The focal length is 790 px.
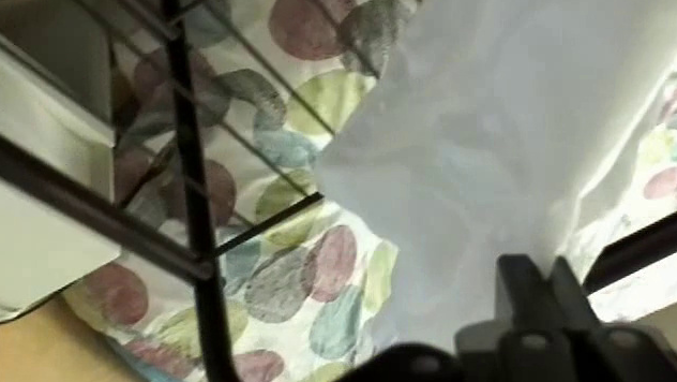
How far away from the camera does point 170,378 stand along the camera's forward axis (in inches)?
50.10

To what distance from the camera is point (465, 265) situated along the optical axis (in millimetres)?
170

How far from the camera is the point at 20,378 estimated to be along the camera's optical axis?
1197 millimetres

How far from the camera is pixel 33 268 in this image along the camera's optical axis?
1.068 m

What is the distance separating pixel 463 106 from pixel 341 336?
120.8cm

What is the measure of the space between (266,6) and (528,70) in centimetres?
103.4

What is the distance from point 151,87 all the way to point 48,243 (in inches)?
12.55

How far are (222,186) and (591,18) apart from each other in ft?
3.596

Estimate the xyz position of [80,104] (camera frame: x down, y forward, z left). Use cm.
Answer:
(-11.9, 112.6, 35.5)

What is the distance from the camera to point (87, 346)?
1.282 m

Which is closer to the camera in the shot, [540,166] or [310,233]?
[540,166]

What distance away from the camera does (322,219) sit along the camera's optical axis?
1.331 meters

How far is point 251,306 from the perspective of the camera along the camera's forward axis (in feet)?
4.128

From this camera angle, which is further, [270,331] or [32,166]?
[270,331]

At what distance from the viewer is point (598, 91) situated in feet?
0.515

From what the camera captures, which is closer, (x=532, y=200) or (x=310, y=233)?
(x=532, y=200)

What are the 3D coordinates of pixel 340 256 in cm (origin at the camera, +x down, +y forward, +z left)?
(11.4, 135.5, -0.4)
